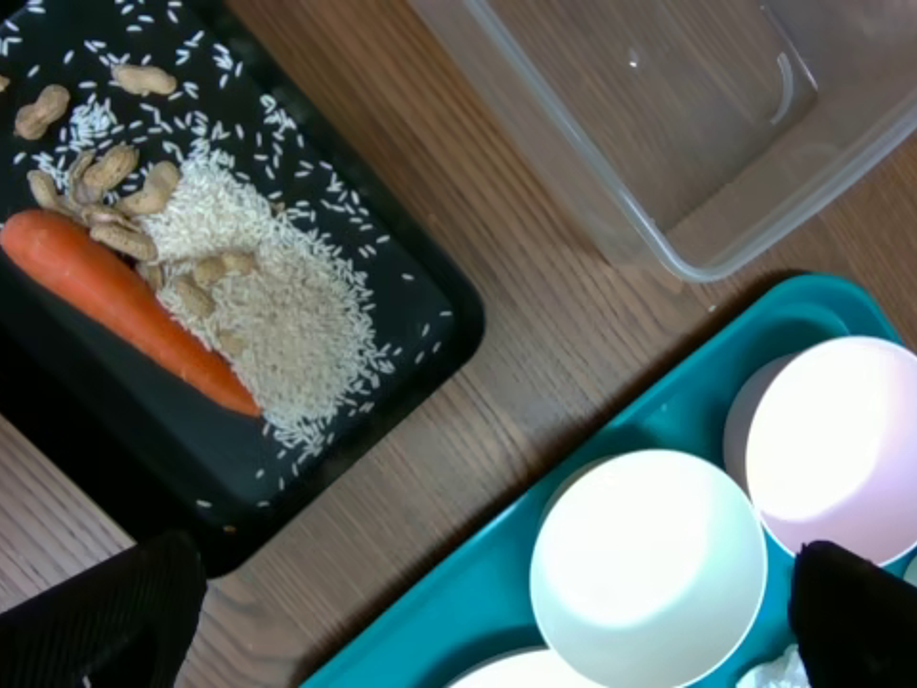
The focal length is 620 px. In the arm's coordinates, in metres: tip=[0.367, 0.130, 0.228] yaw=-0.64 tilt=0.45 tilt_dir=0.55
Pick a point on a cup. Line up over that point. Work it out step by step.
Cup: at (652, 557)
Going straight down, the gripper lands at: (420, 399)
Offset right in the picture ~ 0.124 m
Offset up in the picture ~ -0.088 m
Picture right, in the arm's axes = (cos(yaw), sin(yaw)) = (cos(-0.64), sin(-0.64)) = (0.802, -0.597)
Picture up, in the arm's axes = (-sin(yaw), cos(yaw)) = (0.597, 0.802)
Move = offset right * picture right + offset up * picture up = 0.124 * (0.802, -0.597) + (-0.088) * (0.597, 0.802) = (0.047, -0.145) m
Target = tip + move = (0.367, 0.130) + (0.047, -0.145) = (0.414, -0.015) m
Distance to move = sqrt(0.047**2 + (-0.145)**2) = 0.152 m
Lined up before the move (within 0.02 m)? 0.152 >= 0.02, so no
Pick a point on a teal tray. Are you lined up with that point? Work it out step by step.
Teal tray: at (461, 620)
Going straight down, the gripper lands at: (420, 399)
Offset right in the picture ~ 0.023 m
Offset up in the picture ~ -0.123 m
Picture right, in the arm's axes = (cos(yaw), sin(yaw)) = (cos(-0.64), sin(-0.64)) = (0.802, -0.597)
Picture up, in the arm's axes = (-sin(yaw), cos(yaw)) = (0.597, 0.802)
Move = offset right * picture right + offset up * picture up = 0.023 * (0.802, -0.597) + (-0.123) * (0.597, 0.802) = (-0.055, -0.112) m
Target = tip + move = (0.367, 0.130) + (-0.055, -0.112) = (0.312, 0.018) m
Distance to move = sqrt((-0.055)**2 + (-0.112)**2) = 0.125 m
Lined up (within 0.02 m)? 0.125 >= 0.02, so no
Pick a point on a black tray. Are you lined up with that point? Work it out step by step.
Black tray: at (159, 451)
Going straight down, the gripper lands at: (420, 399)
Offset right in the picture ~ -0.127 m
Offset up in the picture ~ -0.027 m
Picture right, in the arm's axes = (cos(yaw), sin(yaw)) = (cos(-0.64), sin(-0.64)) = (0.802, -0.597)
Picture up, in the arm's axes = (-sin(yaw), cos(yaw)) = (0.597, 0.802)
Move = offset right * picture right + offset up * picture up = -0.127 * (0.802, -0.597) + (-0.027) * (0.597, 0.802) = (-0.118, 0.054) m
Target = tip + move = (0.367, 0.130) + (-0.118, 0.054) = (0.249, 0.184) m
Distance to move = sqrt((-0.118)**2 + 0.054**2) = 0.130 m
Lined up (within 0.02 m)? 0.130 >= 0.02, so no
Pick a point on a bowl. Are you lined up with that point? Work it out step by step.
Bowl: at (843, 429)
Going straight down, the gripper lands at: (420, 399)
Offset right in the picture ~ 0.237 m
Offset up in the picture ~ -0.022 m
Picture right, in the arm's axes = (cos(yaw), sin(yaw)) = (cos(-0.64), sin(-0.64)) = (0.802, -0.597)
Picture up, in the arm's axes = (-sin(yaw), cos(yaw)) = (0.597, 0.802)
Move = offset right * picture right + offset up * picture up = 0.237 * (0.802, -0.597) + (-0.022) * (0.597, 0.802) = (0.177, -0.159) m
Target = tip + move = (0.367, 0.130) + (0.177, -0.159) = (0.544, -0.029) m
Distance to move = sqrt(0.177**2 + (-0.159)**2) = 0.238 m
Lined up (within 0.02 m)? 0.238 >= 0.02, so no
